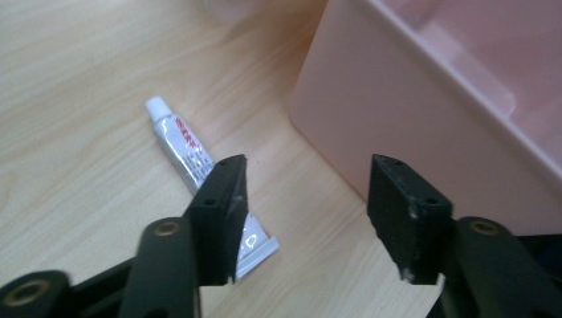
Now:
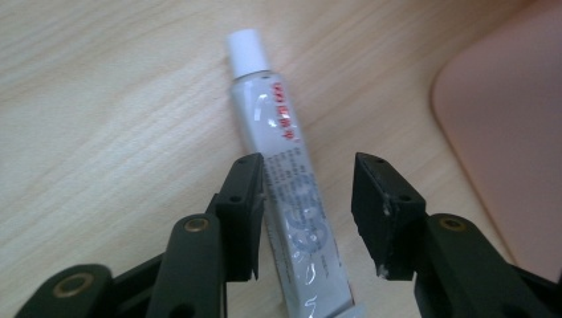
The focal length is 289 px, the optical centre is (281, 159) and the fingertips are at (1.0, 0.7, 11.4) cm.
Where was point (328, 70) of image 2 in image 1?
[221, 113]
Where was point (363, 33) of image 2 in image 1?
[242, 90]
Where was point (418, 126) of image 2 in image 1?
[287, 133]
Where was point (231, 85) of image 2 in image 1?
[153, 127]
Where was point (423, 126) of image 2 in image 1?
[290, 133]
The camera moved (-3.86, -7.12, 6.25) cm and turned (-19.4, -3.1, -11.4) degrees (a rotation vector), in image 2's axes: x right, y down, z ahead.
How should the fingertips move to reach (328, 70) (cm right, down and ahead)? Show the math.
Same point in image 1: (221, 113)
Lens distortion: small
With the camera's turn undone = (221, 113) rotated by (19.4, 3.1, 11.4) degrees = (253, -7)
Parallax in y = -7 - 70 = -77 px
Pixels from centre = -7 - 159 = -166 px
Depth = (focal length * move down - pixels from centre * move ahead) / parallax = (289 * (-7.12) - (-166) * 6.25) / (-77) = (-2057.68 - (-1037.5)) / (-77) = -1020.18 / (-77) = 13.2 cm
Right of the camera = (x - centre x) * depth / focal length = (328 - 281) * 13.2 / 289 = 2.1 cm
Down from the camera = (y - centre y) * depth / focal length = (70 - 159) * 13.2 / 289 = -4.1 cm
Offset = (right, down, depth) - fingertips = (2.1, -4.1, 13.2) - (1.0, 0.7, 11.4) = (1.1, -4.8, 1.8) cm
Is that point where the fingertips would close? no
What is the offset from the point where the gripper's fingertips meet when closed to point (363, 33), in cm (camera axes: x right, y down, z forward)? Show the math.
Same point in image 1: (242, 90)
Lens distortion: small
With the camera's turn undone = (242, 90) rotated by (19.4, 3.1, 11.4) degrees = (280, -32)
Parallax in x = 280 - 363 = -83 px
Pixels from centre = 280 - 281 = -1 px
Depth = (focal length * move right - pixels from centre * move ahead) / parallax = (289 * (-3.86) - (-1) * 6.25) / (-83) = (-1115.54 - (-6.25)) / (-83) = -1109.29 / (-83) = 13.4 cm
Right of the camera = (x - centre x) * depth / focal length = (363 - 281) * 13.4 / 289 = 3.8 cm
Down from the camera = (y - centre y) * depth / focal length = (33 - 159) * 13.4 / 289 = -5.8 cm
Offset = (right, down, depth) - fingertips = (3.8, -5.8, 13.4) - (1.0, 0.7, 11.4) = (2.8, -6.5, 2.0) cm
Is that point where the fingertips would close? no
